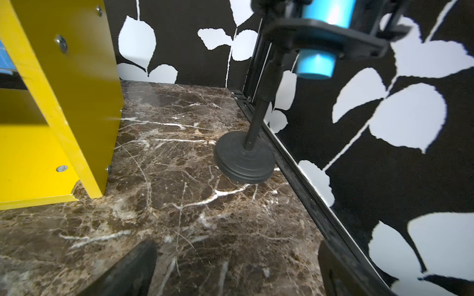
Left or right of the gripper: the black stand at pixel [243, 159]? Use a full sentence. In this image, the black stand at pixel [243, 159] sits on the gripper's right.
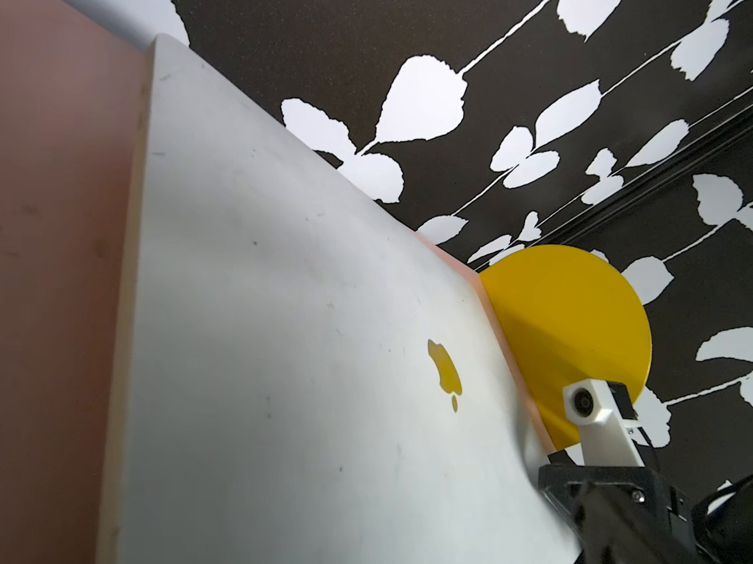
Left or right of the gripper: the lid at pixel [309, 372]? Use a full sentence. In this image, the lid at pixel [309, 372] sits on the gripper's left.
